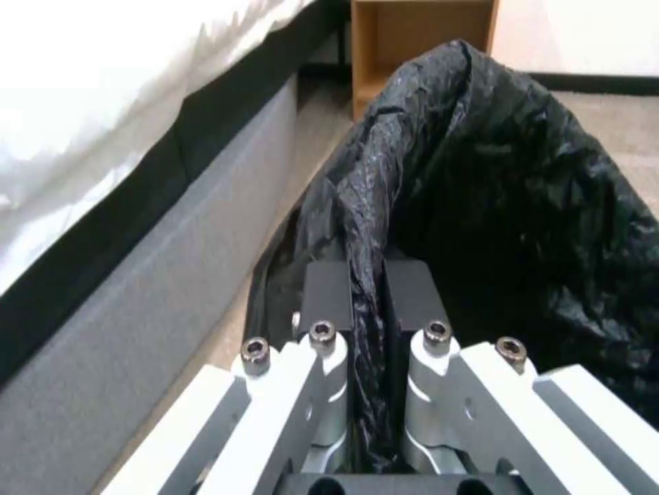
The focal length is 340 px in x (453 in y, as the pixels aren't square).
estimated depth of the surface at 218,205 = 57.2 cm.
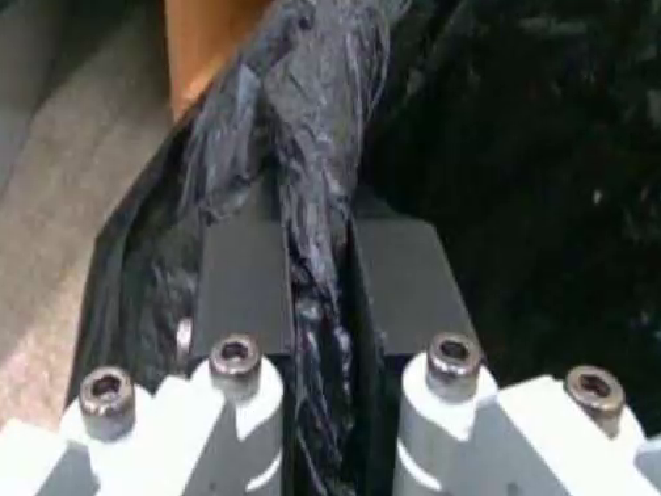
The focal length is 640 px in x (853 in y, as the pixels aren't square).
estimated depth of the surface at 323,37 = 14.0 cm.
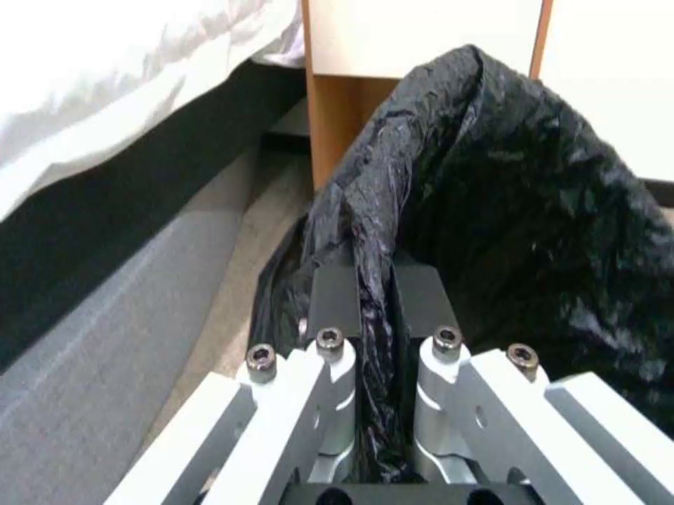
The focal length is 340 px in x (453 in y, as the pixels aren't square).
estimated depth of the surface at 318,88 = 67.1 cm.
